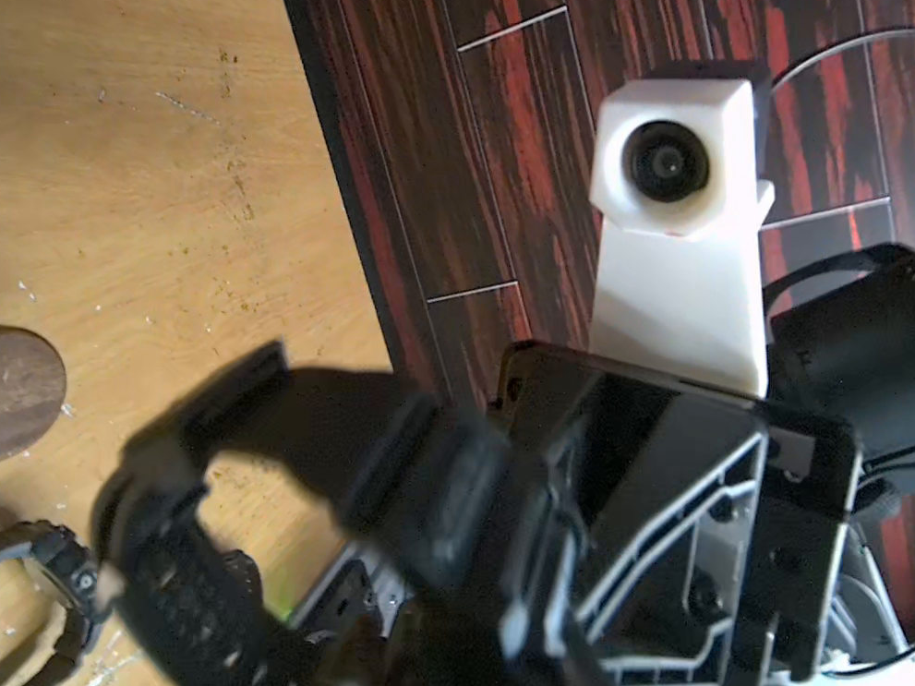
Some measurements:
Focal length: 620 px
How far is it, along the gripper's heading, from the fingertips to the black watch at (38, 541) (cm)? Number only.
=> 14.5
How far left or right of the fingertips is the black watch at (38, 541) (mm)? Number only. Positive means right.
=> -191
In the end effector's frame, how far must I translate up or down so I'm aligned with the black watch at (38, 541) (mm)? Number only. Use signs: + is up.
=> -139
